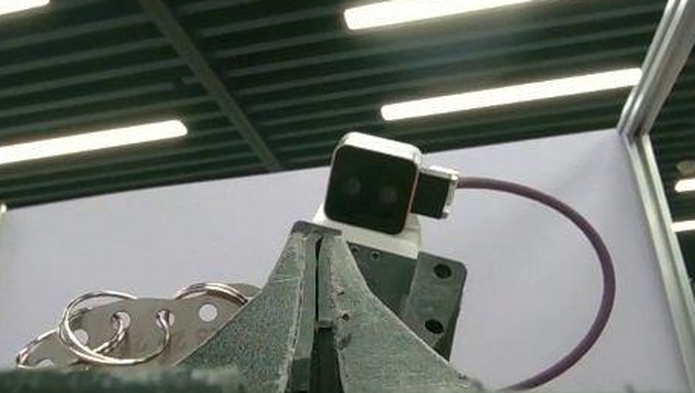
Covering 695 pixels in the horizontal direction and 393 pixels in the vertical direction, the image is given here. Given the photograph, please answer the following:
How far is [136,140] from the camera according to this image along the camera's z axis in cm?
321.6

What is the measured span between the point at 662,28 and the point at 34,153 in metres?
3.11

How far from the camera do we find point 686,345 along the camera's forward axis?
0.84m

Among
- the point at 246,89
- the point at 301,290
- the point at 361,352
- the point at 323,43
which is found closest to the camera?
the point at 361,352

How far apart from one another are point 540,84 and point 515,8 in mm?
514

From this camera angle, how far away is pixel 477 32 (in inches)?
105.92

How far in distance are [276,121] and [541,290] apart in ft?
7.90

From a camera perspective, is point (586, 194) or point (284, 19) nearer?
point (586, 194)

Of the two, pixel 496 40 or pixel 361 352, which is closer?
pixel 361 352

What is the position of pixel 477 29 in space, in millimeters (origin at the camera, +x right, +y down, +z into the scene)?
(526, -680, 2677)

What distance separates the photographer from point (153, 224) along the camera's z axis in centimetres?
102.2

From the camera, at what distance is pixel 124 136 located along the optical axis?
10.262ft

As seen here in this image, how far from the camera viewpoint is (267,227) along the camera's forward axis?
0.99 metres

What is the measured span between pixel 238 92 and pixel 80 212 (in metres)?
1.96

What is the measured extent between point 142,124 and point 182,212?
7.236 feet

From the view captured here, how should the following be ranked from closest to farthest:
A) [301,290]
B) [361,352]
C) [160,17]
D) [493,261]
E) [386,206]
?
[361,352]
[301,290]
[386,206]
[493,261]
[160,17]

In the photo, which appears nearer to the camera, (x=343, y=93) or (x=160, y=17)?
(x=160, y=17)

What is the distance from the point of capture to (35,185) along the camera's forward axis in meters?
3.58

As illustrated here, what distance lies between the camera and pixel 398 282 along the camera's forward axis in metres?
0.30

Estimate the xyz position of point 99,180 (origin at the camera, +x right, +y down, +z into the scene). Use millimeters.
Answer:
(-1369, -89, 3579)

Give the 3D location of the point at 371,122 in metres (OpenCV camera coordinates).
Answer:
(0.111, -0.364, 3.234)

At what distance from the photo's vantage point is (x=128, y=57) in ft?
8.72

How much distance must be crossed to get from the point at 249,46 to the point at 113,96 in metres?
0.72
